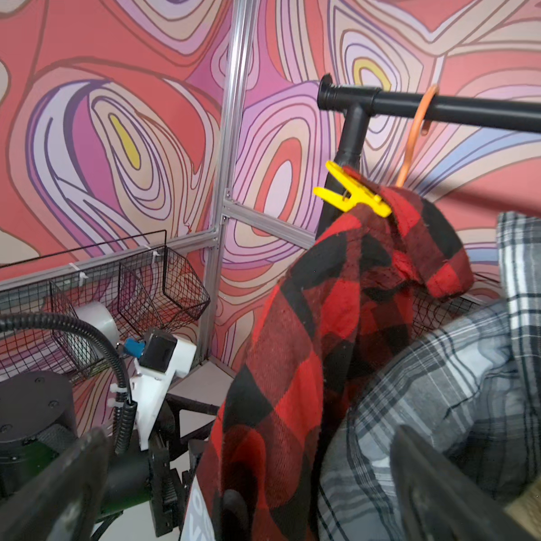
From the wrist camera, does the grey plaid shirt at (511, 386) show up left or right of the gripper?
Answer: Right, judging by the image.
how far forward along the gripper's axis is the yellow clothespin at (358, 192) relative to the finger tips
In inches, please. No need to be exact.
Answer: 6 inches along the approach axis.
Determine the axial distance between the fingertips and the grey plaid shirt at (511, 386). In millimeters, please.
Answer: Around 81 millimeters to go.
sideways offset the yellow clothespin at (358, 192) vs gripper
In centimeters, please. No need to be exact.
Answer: 7 centimeters right or so.
